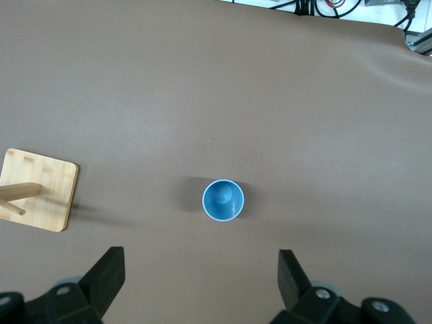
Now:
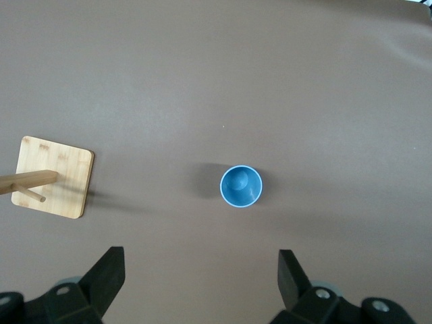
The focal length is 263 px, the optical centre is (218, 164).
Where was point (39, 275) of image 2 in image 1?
[18, 291]
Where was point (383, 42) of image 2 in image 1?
[361, 61]
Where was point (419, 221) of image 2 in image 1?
[400, 234]
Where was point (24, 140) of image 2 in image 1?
[8, 152]
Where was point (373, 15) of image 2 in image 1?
[351, 36]
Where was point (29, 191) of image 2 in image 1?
[9, 204]
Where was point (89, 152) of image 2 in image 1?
[74, 165]
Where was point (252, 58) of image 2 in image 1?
[236, 75]
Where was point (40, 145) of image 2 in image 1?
[25, 157]
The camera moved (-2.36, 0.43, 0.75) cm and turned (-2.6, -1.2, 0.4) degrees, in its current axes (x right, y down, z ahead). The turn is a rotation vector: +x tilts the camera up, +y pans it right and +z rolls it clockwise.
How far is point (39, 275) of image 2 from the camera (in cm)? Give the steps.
Same point in image 1: (18, 291)
Lens distortion: small
Without the rotation = (18, 291) rotated by (2.6, 1.2, -0.4) degrees = (31, 276)
Parallax in x = 31 - 39 = -8 px, too small to triangulate
Depth ≈ 61.1 cm
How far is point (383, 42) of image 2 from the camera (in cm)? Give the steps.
Same point in image 1: (361, 61)
Lens distortion: small
Without the rotation = (361, 61) rotated by (2.6, 1.2, -0.4) degrees = (370, 45)
Parallax in x = 370 - 383 = -13 px
Pixels from centre = 370 - 218 = 152 px
Depth = (focal length × move right - pixels from centre × move ahead) / parallax = (263 × (-2.36) - 152 × 0.75) / (-13) = (-620.68 - 114) / (-13) = -734.68 / (-13) = 56.5 cm
